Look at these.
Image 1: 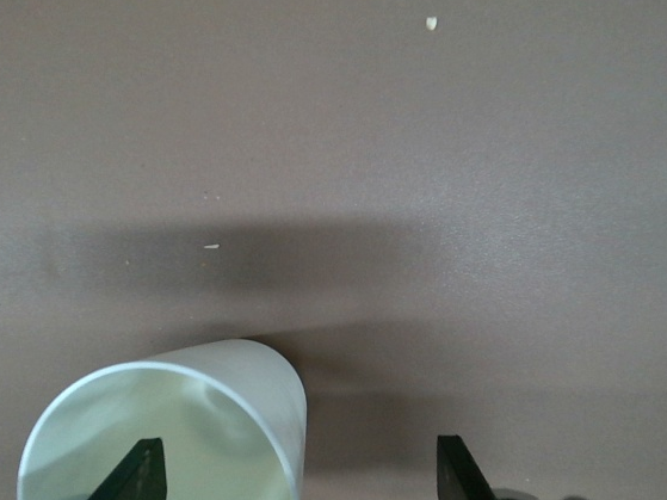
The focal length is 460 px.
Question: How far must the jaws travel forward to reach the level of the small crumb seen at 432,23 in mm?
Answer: around 37 millimetres

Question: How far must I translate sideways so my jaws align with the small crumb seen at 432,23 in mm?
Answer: right by 52 millimetres

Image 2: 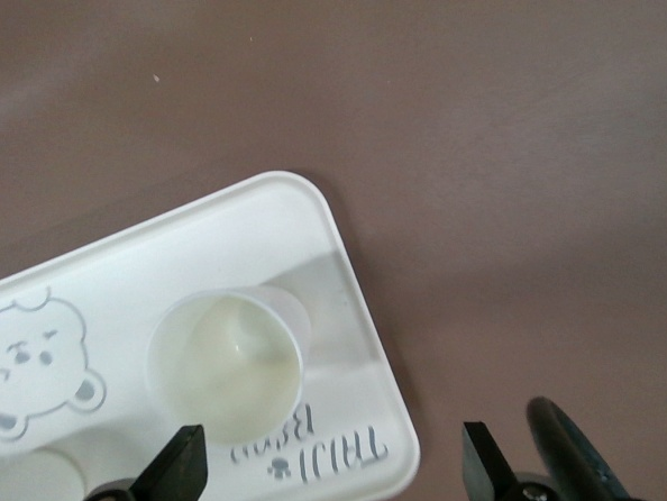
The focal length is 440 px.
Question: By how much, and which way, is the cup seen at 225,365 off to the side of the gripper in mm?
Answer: left by 79 millimetres

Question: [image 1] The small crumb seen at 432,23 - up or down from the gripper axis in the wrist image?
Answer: up

